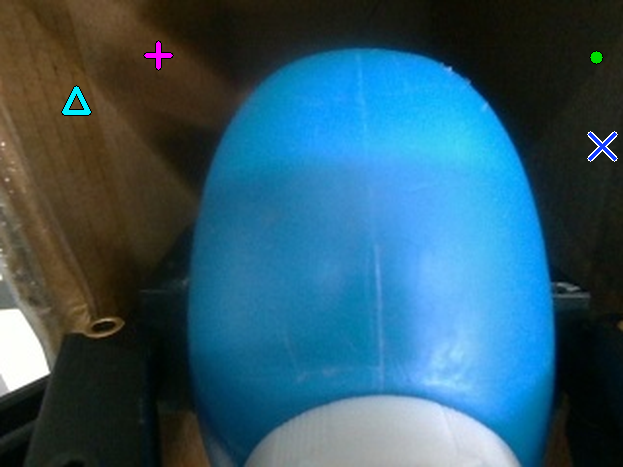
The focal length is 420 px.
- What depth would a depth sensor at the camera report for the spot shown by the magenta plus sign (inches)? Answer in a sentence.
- By my estimate, the spot shown by the magenta plus sign is 4 in from the camera.
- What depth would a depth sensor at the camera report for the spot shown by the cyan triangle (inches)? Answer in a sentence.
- The estimated depth of the spot shown by the cyan triangle from the camera is 3 in.
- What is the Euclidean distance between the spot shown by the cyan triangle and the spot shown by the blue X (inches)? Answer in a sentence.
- The straight-line distance between the spot shown by the cyan triangle and the spot shown by the blue X is 4 in.
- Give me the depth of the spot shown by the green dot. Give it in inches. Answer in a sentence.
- The range from the camera to the spot shown by the green dot is 3 in.
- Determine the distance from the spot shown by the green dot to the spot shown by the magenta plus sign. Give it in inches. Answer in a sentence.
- The spot shown by the green dot and the spot shown by the magenta plus sign sit about 4 in from each other.
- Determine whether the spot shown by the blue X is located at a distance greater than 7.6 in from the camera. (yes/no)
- No
